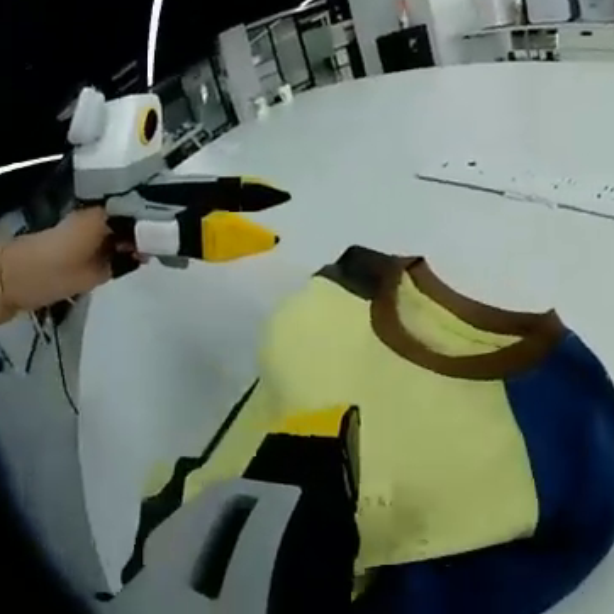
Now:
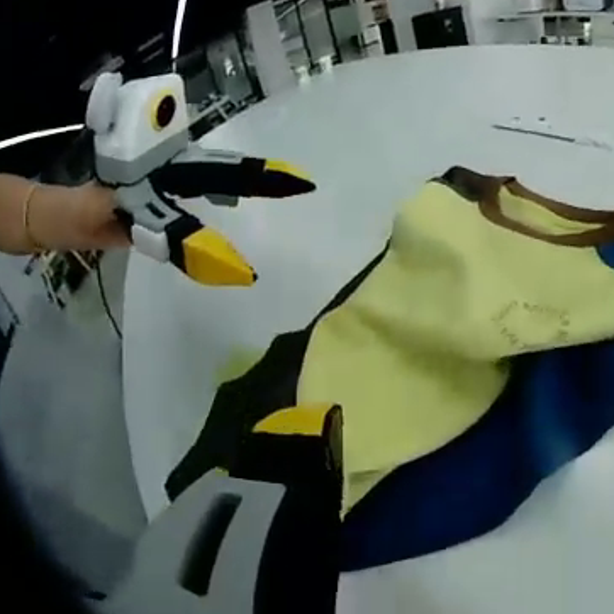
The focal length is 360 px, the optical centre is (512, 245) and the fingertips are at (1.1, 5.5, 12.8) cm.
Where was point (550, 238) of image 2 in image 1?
[445, 365]
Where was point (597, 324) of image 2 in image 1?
[474, 530]
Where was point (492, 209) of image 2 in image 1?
[385, 312]
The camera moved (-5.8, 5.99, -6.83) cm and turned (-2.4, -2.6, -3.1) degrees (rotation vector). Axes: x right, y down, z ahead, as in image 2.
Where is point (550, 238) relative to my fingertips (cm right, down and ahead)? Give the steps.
Match in image 1: (445, 365)
Lens distortion: small
Without the rotation = (445, 365) rotated by (2.4, 2.6, 3.1) degrees = (457, 344)
Shift in y = 344 - 238 = 106 px
Pixels from centre = 344 - 245 = 99 px
Depth = (focal length * move down - pixels from centre * move ahead) / shift = (360 * 5.99 - 99 * (-6.83)) / 106 = (2156.4 - (-676.17)) / 106 = 2832.57 / 106 = 26.7 cm
Right of the camera = (x - centre x) * depth / focal length = (550 - 512) * 26.7 / 360 = 2.8 cm
Down from the camera = (y - centre y) * depth / focal length = (238 - 245) * 26.7 / 360 = -0.5 cm
Offset = (right, down, depth) - fingertips = (2.8, -0.5, 26.7) - (1.1, 5.5, 12.8) = (1.7, -6.0, 13.9) cm
Between the fingers? no
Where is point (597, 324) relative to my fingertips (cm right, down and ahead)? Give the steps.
Match in image 1: (474, 530)
Lens distortion: too large to triangulate
Depth ≈ 17.5 cm
Right of the camera ≈ 4.3 cm
Down from the camera ≈ 4.0 cm
Offset = (right, down, depth) - fingertips = (4.3, 4.0, 17.5) - (1.1, 5.5, 12.8) = (3.2, -1.5, 4.7) cm
Between the fingers? no
